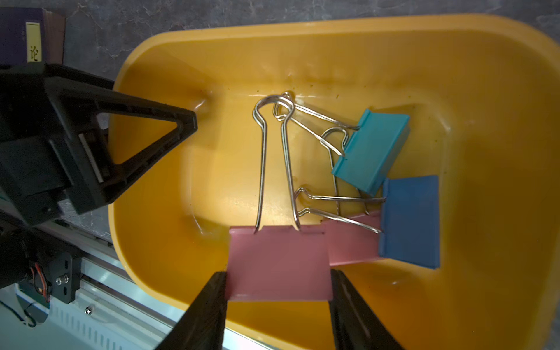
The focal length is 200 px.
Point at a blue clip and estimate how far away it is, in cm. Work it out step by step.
Position in the image: (372, 150)
Edges: (352, 135), (395, 158)
Size in pixels = √((395 - 352)² + (158 - 135)²) = 49 px
Actual size ≈ 3.4 cm
Depth = focal length · actual size / size in pixels = 200 · 3.4 / 49 = 13.9 cm
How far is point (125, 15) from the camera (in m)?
0.213
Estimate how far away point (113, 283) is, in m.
0.244
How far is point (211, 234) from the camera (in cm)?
19.9
